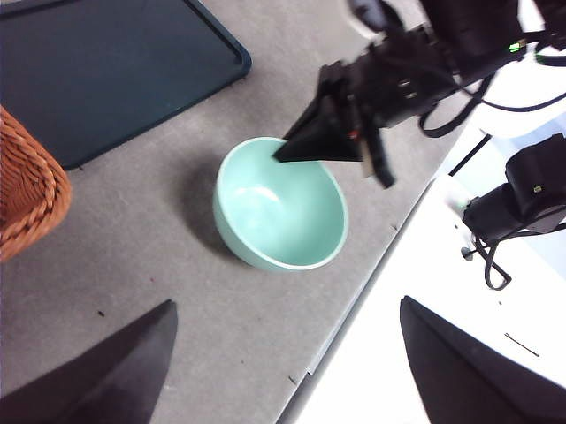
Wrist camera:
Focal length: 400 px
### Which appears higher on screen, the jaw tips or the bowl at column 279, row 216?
The bowl at column 279, row 216 is higher in the picture.

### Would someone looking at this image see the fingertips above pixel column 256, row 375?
Yes.

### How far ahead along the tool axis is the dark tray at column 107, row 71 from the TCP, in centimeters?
30.0 cm forward.

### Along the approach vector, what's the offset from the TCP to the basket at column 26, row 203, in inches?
5.6 in or so.

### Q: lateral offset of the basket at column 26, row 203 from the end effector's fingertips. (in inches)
For the basket at column 26, row 203: 6.8 in to the left.

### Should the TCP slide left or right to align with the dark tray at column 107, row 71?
Pretty sure it's left.

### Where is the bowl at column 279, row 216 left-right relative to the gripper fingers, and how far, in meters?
From here, 0.012 m to the left.

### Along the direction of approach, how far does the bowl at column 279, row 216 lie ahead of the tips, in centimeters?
Close to 26.3 cm.

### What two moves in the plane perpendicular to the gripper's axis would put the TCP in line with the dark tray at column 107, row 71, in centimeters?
To center the dark tray at column 107, row 71 on the tool axis, the gripper moves 17.4 cm to the left and 6.2 cm up.

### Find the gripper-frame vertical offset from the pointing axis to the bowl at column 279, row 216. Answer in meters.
The up/down move of the end effector in its own frame that lines it up with the bowl at column 279, row 216 is 0.071 m down.

